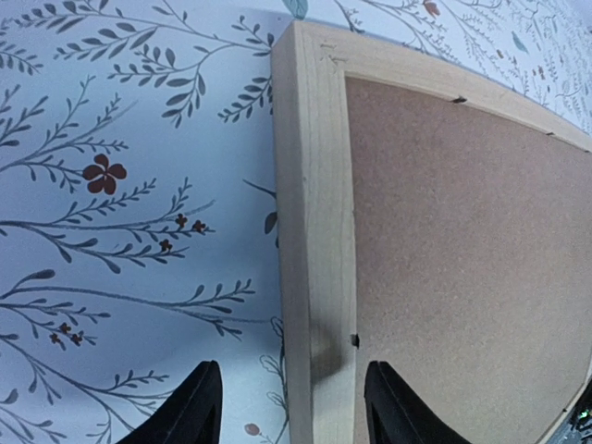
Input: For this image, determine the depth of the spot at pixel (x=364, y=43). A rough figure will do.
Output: 106 mm
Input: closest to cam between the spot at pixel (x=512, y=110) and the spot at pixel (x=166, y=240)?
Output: The spot at pixel (x=166, y=240)
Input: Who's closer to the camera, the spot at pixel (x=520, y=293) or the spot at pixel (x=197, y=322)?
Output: The spot at pixel (x=197, y=322)
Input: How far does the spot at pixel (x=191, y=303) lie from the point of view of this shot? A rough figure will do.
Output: 106 mm
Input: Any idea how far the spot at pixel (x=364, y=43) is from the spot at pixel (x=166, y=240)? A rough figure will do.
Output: 103 mm
